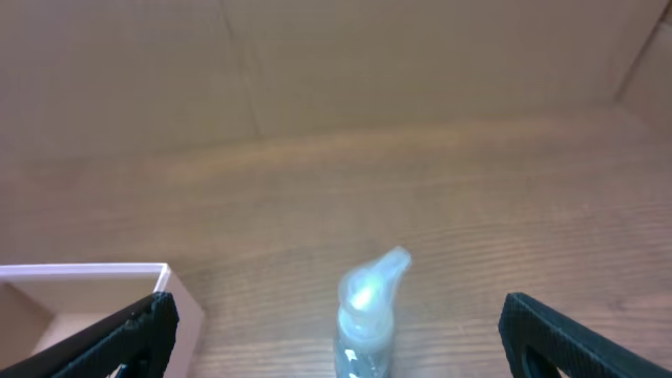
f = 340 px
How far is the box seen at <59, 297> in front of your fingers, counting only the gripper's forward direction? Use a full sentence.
Projected onto the approach axis, the distance from the fingertips to the box seen at <59, 297> comes to 8.4 inches.
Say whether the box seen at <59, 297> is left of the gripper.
Yep.
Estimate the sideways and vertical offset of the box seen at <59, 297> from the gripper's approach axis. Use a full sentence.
The alignment correction needed for the box seen at <59, 297> in the gripper's frame is 12.0 inches to the left and 7.6 inches down.
